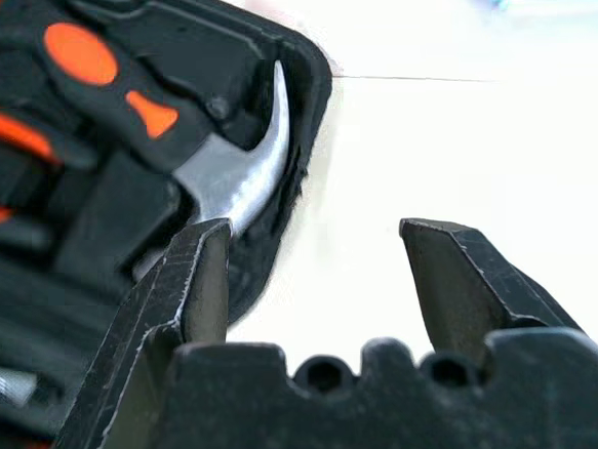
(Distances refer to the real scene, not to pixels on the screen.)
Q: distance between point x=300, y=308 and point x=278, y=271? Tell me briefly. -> Straight line: 17 millimetres.
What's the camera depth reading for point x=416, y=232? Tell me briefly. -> It's 99 millimetres away.
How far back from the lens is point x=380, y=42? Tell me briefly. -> 202 millimetres from the camera.
